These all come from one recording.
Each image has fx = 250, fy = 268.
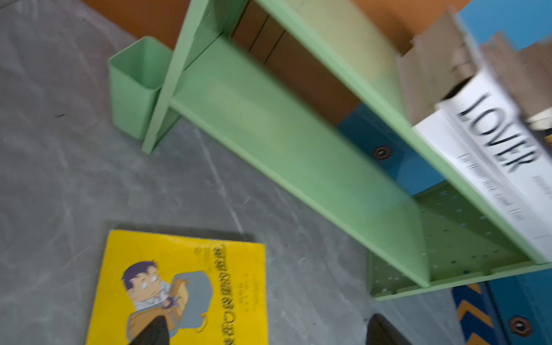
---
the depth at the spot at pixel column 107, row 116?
37.2cm
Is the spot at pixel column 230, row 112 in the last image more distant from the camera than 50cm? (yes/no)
No
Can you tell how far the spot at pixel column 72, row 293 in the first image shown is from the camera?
25.3cm
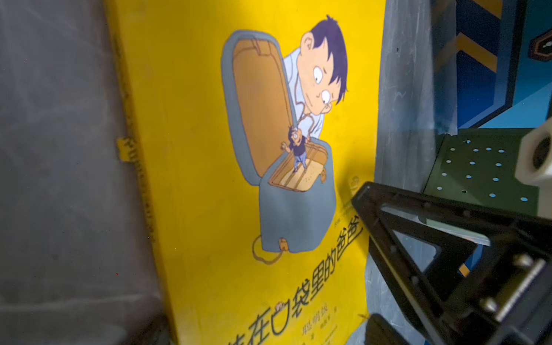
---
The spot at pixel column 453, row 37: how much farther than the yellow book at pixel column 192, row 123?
32.7cm
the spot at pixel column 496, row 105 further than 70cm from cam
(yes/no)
No
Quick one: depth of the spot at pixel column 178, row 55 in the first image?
25.2cm
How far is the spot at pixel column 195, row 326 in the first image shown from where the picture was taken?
29.0cm
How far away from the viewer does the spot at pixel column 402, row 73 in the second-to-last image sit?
32.5cm
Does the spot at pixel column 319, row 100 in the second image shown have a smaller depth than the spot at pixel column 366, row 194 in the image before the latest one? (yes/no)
Yes
